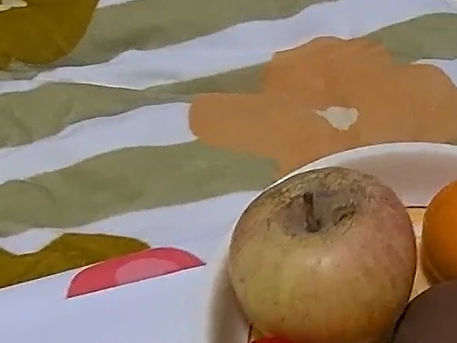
**Is the 3.7 cm opening of the gripper wide enough for the pale apple? True or false?**
False

**Given the location of the pale apple @ x=325, y=246, what camera-frame translation (left/right, up/down, forward/back) would bring the bowl @ x=413, y=170 to it? I need it in cm.**
5.3 left; 3.3 down; 8.0 back

